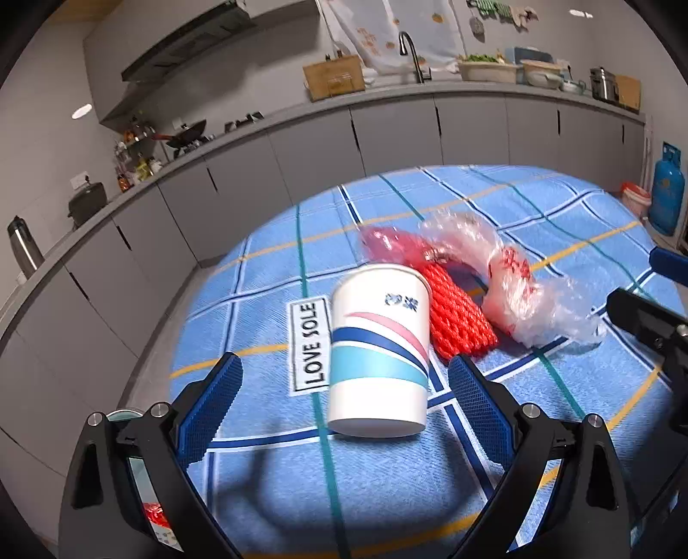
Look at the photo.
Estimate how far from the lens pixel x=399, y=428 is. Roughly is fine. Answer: 12 cm.
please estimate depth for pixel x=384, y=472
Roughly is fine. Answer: 12 cm.
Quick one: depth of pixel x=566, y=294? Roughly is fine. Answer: 12 cm.
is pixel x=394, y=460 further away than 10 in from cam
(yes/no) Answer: No.
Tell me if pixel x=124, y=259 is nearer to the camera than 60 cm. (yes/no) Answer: No.
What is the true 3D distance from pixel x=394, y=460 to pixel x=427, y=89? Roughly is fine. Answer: 140 cm.
